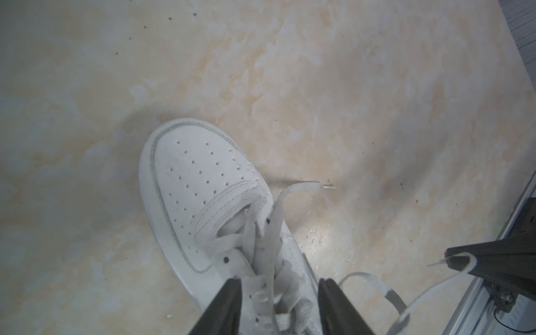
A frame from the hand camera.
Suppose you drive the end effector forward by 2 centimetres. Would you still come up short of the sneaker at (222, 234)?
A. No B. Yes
B.
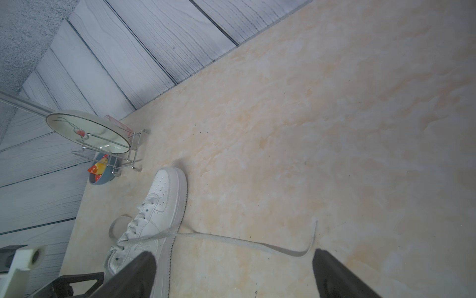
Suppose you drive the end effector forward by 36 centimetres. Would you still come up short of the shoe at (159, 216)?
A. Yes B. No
B.
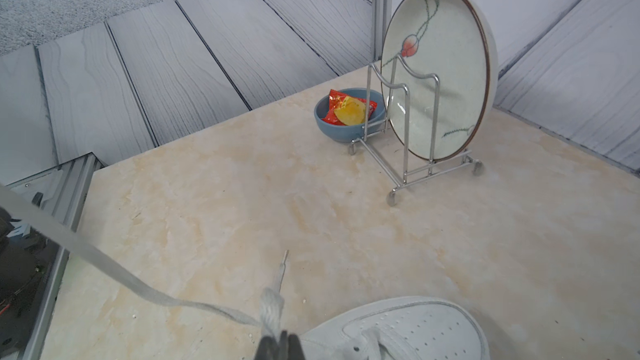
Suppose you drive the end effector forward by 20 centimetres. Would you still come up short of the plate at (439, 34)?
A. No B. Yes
B.
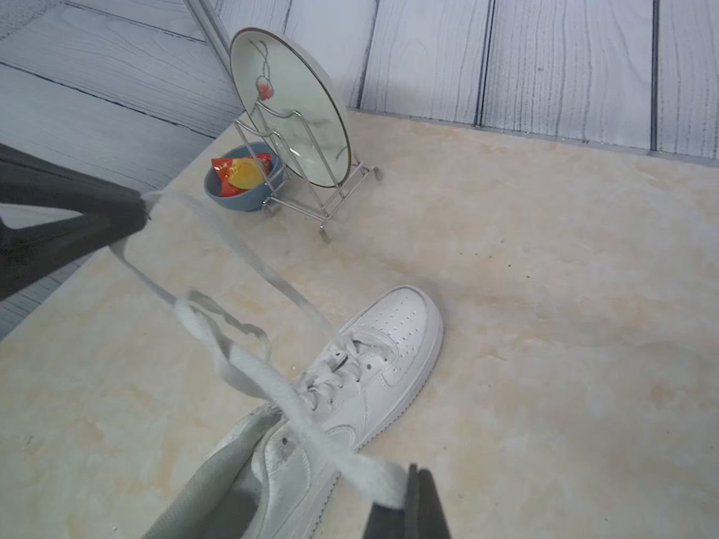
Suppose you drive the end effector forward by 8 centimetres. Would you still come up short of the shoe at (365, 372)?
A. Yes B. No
A.
